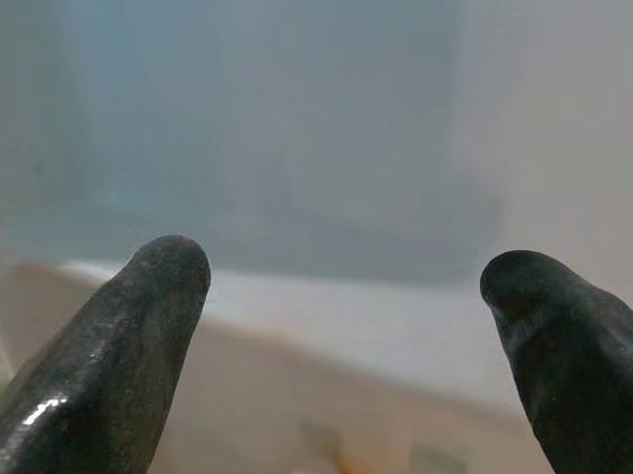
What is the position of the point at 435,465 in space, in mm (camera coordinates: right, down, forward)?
(61, 119, 234)

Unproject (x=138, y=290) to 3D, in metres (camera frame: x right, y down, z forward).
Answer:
(-0.028, 0.008, 0.071)

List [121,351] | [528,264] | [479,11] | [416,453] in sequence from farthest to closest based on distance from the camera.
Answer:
[416,453]
[479,11]
[528,264]
[121,351]

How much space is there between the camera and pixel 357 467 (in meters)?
0.266

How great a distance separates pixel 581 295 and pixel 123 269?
3.10 inches

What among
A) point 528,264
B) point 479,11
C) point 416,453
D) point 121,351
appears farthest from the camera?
point 416,453

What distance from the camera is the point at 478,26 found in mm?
150

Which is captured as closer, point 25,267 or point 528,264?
point 528,264

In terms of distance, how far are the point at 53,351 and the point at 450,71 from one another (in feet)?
0.487

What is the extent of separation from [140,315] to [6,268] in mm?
221

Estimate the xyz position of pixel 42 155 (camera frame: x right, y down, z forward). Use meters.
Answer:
(-0.151, -0.045, 0.246)

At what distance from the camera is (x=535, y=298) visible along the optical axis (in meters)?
0.083

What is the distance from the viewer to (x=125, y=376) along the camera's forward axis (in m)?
0.061

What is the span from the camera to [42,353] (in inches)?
2.35

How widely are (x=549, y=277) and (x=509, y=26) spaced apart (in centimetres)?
10.0

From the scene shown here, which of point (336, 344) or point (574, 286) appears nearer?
point (574, 286)

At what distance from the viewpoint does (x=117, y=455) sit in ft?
0.196

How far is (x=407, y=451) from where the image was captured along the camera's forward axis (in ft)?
0.783

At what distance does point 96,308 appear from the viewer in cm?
6.6

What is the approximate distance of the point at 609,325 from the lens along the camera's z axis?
0.224 ft

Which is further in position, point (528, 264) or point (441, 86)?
point (441, 86)

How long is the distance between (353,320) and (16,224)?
18.8 cm
